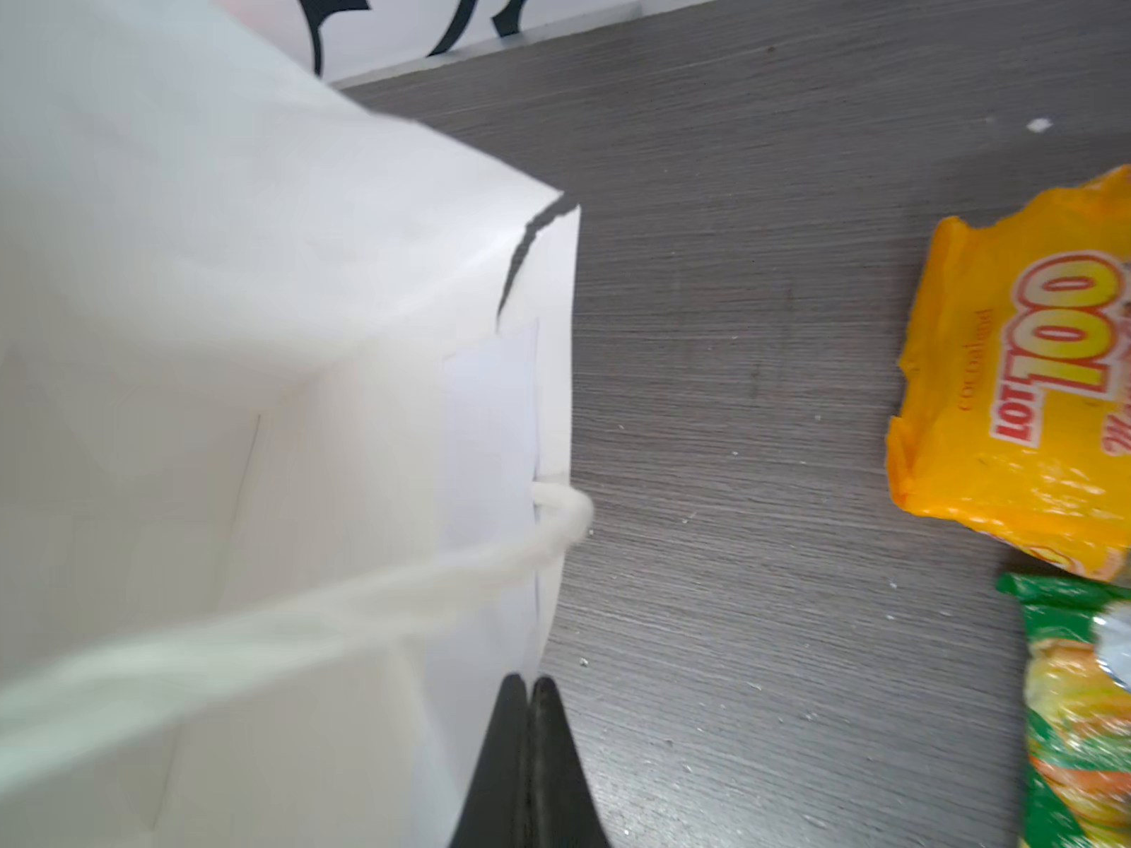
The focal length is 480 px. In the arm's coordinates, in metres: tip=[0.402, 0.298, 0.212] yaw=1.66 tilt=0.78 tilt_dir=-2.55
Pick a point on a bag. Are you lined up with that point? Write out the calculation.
Bag: at (1071, 425)
Going straight down, the gripper lands at: (683, 588)
Offset right in the image ≈ 0.147 m
Offset up in the image ≈ 0.065 m
Image right, in the arm's axes = (cos(yaw), sin(yaw)) = (cos(1.66), sin(1.66)) = (-0.089, 0.996)
Image up, in the arm's axes = (-sin(yaw), cos(yaw)) = (-0.996, -0.089)
Move = offset right × image right + offset up × image up = 0.147 × (-0.089, 0.996) + 0.065 × (-0.996, -0.089) = (-0.078, 0.141) m
New position = tip + move = (0.402, 0.298) + (-0.078, 0.141) = (0.324, 0.439) m
Distance to move = √((-0.078)² + 0.141²) = 0.161 m
Lined up (within 0.02 m)? 0.161 ≥ 0.02, so no
